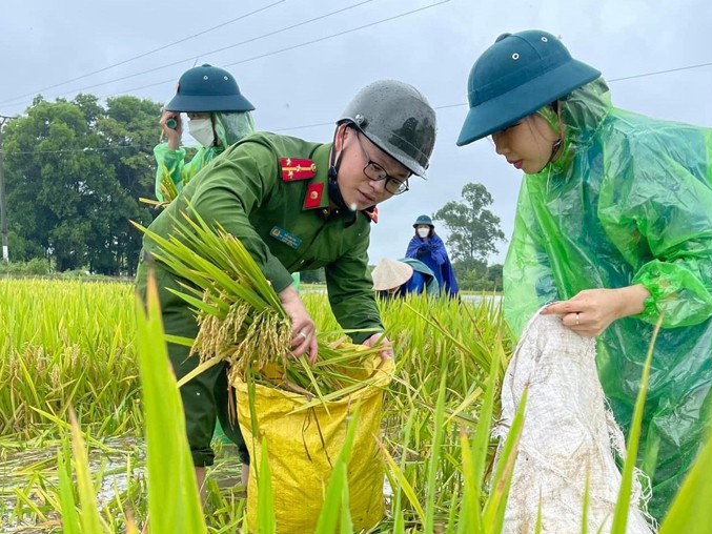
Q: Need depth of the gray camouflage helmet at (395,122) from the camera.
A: roughly 234 centimeters
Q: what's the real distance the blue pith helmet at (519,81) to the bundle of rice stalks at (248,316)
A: roughly 74 centimeters
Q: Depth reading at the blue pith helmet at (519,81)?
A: roughly 188 centimeters
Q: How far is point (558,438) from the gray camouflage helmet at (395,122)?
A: roughly 99 centimeters
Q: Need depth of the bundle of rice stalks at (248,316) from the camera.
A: roughly 210 centimeters
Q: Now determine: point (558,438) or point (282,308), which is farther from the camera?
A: point (282,308)
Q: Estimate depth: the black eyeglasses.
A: roughly 236 centimeters
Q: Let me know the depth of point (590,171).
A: roughly 197 centimeters
